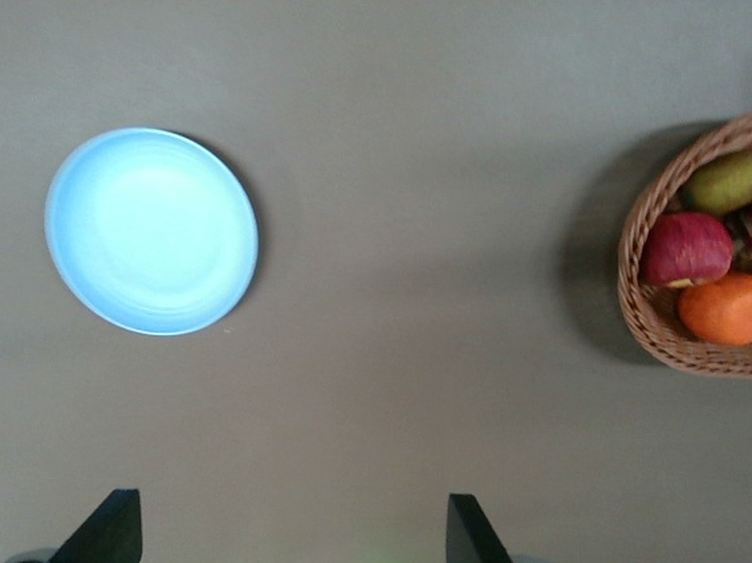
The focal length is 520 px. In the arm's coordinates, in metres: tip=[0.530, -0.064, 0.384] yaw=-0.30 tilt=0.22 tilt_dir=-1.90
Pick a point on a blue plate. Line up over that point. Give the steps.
Blue plate: at (150, 231)
Where the gripper would land: (318, 272)
Gap right in the image ~ -0.165 m
Gap up in the image ~ 0.046 m
Image right, in the arm's axes = (cos(yaw), sin(yaw)) = (cos(-0.30), sin(-0.30)) = (0.955, -0.296)
Image up, in the arm's axes = (-sin(yaw), cos(yaw)) = (0.296, 0.955)
Move = gap right * image right + gap up * image up = -0.165 * (0.955, -0.296) + 0.046 * (0.296, 0.955) = (-0.144, 0.093) m
Target = tip + move = (0.530, -0.064) + (-0.144, 0.093) = (0.386, 0.029) m
Distance to move = sqrt((-0.144)**2 + 0.093**2) = 0.171 m
Lined up before the move (within 0.02 m)? 0.171 >= 0.02, so no
